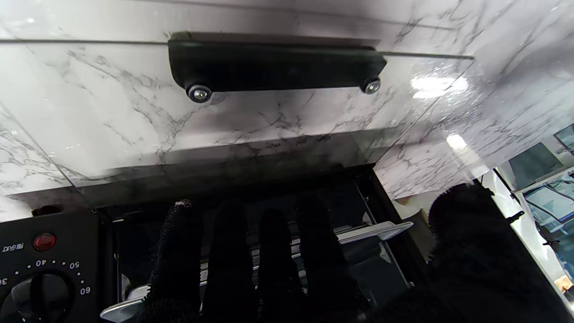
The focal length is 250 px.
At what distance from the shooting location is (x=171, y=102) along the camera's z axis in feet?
0.502

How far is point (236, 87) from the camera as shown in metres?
0.128

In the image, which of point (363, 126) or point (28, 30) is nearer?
point (28, 30)

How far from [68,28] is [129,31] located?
2.3 cm

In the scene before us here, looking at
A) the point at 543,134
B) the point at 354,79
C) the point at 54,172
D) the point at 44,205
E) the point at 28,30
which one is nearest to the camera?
the point at 28,30

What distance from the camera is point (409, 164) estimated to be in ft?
1.318

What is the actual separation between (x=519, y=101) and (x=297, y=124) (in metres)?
0.324

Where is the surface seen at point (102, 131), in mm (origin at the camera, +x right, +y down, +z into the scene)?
(-114, -21, 155)

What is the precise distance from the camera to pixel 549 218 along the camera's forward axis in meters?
1.889

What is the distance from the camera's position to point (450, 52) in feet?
0.640

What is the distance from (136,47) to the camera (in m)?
0.119

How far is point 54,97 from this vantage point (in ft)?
0.414

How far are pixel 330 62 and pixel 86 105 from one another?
138mm

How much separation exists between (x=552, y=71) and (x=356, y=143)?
0.245 metres

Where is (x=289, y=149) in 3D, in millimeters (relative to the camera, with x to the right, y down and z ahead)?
(8, -15, 243)

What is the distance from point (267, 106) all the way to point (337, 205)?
13.6 cm

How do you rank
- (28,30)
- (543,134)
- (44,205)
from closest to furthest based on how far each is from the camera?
(28,30), (44,205), (543,134)

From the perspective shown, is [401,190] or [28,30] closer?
[28,30]

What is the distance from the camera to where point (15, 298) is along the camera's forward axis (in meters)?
0.142

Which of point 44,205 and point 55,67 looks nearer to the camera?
point 55,67

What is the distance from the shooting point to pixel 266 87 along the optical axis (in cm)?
13.4

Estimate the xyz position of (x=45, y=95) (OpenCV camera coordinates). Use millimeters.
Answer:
(-121, -35, 124)

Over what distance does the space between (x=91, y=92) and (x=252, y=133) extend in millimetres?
108
